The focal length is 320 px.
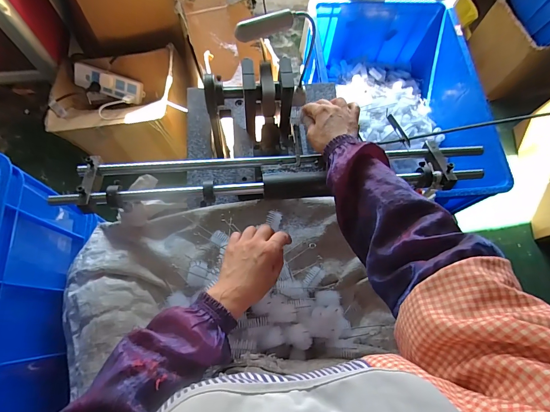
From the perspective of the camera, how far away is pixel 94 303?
500mm

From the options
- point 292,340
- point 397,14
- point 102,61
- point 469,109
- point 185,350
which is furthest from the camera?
point 102,61

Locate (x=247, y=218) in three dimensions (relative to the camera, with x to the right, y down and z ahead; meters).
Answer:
(-0.048, 0.021, 0.559)

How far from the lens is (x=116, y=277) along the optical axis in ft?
1.73

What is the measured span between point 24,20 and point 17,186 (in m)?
0.84

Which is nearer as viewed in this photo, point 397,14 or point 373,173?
point 373,173

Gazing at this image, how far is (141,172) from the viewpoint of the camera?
0.52 metres

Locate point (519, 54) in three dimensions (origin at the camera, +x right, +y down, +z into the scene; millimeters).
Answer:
(900, -560, 1173)

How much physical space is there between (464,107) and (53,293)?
1049 mm

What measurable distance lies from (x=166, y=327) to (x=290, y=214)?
0.29 meters

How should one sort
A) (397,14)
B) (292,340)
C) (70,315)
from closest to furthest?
(292,340), (70,315), (397,14)

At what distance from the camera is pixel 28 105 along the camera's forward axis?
1380mm

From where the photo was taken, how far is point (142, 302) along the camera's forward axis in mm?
505

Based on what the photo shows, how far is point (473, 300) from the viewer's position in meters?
0.27

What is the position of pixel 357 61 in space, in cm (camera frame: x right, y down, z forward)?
(26.4, -46.3, 102.7)

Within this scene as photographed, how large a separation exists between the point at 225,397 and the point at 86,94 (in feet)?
4.39

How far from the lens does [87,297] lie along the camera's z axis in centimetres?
51.3

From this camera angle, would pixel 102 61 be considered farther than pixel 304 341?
Yes

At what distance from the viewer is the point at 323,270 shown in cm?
54.6

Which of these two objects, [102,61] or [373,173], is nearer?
[373,173]

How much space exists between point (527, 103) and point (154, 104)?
54.62 inches

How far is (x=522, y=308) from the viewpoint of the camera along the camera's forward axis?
0.851ft

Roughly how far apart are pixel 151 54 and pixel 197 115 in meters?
0.65
